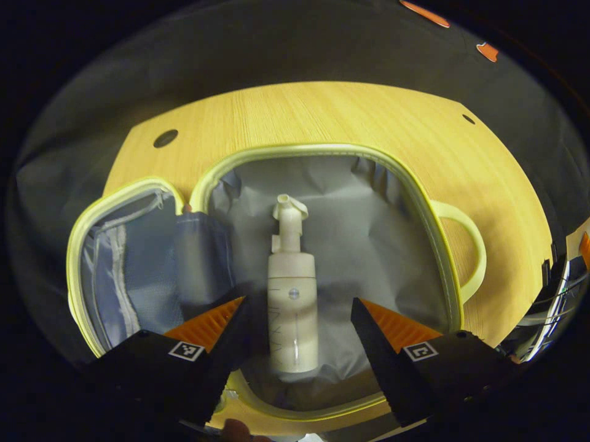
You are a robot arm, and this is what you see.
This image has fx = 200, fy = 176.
**Is the distance from the camera to point column 259, row 167 greater than the distance to point column 179, row 162?
(A) No
(B) Yes**
A

**Report the depth value at point column 268, row 189.
(A) 481 millimetres
(B) 1045 millimetres
(C) 2270 millimetres
(D) 221 millimetres**
D

**By how much does the camera's distance to point column 215, row 103 exceed its distance to point column 394, row 182?
(A) 32 millimetres
(B) 152 millimetres
(C) 54 millimetres
(D) 90 millimetres**
B

**Give the 3D distance separating point column 268, row 189 and point column 394, row 182.
(A) 142 millimetres
(B) 255 millimetres**
A

**Depth reading at point column 198, row 231?
(A) 106 millimetres
(B) 71 millimetres
(C) 157 millimetres
(D) 235 millimetres**
C

